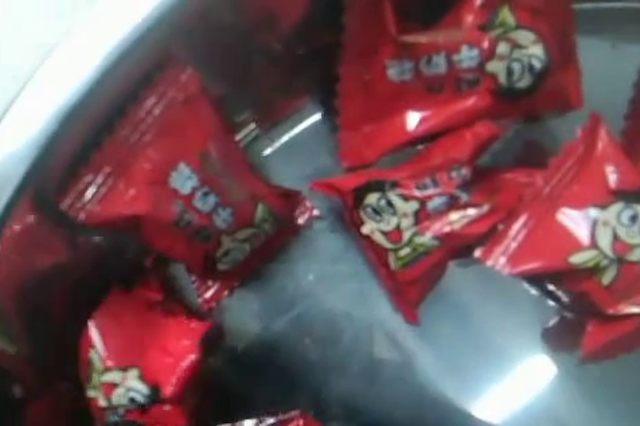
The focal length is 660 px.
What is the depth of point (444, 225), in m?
0.105
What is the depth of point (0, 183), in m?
0.095
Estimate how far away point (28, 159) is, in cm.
9.5
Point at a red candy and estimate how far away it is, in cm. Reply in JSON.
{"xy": [499, 59], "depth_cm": 10.2}
